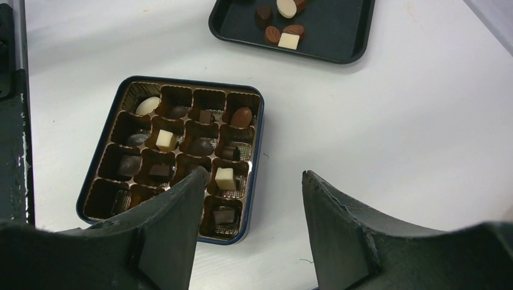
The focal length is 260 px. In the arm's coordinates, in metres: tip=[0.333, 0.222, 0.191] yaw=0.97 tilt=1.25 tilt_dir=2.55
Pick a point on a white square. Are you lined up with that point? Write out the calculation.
White square: at (166, 139)
Spot straight below the gripper: (257, 213)
Gap right in the picture ≈ -0.111 m
Gap up in the picture ≈ 0.084 m
Picture right, in the arm's axes = (cos(yaw), sin(yaw)) = (cos(0.97), sin(0.97)) = (0.565, 0.825)
Picture up, in the arm's axes = (-sin(yaw), cos(yaw)) = (-0.825, 0.565)
Move = gap right × picture right + gap up × picture up = -0.111 × (0.565, 0.825) + 0.084 × (-0.825, 0.565) = (-0.132, -0.044) m
Goal = tip + move = (0.333, 0.222) + (-0.132, -0.044) = (0.201, 0.178) m
Distance to move = √((-0.132)² + (-0.044)²) = 0.139 m
Lined up (within 0.02 m)? 0.139 ≥ 0.02, so no
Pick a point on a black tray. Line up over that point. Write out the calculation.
Black tray: at (334, 19)
Spot straight below the gripper: (257, 213)
Gap right in the picture ≈ 0.123 m
Gap up in the picture ≈ 0.301 m
Picture right, in the arm's axes = (cos(yaw), sin(yaw)) = (cos(0.97), sin(0.97)) = (0.565, 0.825)
Picture up, in the arm's axes = (-sin(yaw), cos(yaw)) = (-0.825, 0.565)
Move = gap right × picture right + gap up × picture up = 0.123 × (0.565, 0.825) + 0.301 × (-0.825, 0.565) = (-0.179, 0.272) m
Goal = tip + move = (0.333, 0.222) + (-0.179, 0.272) = (0.154, 0.494) m
Distance to move = √((-0.179)² + 0.272²) = 0.326 m
Lined up before moving (within 0.02 m)? 0.326 ≥ 0.02, so no
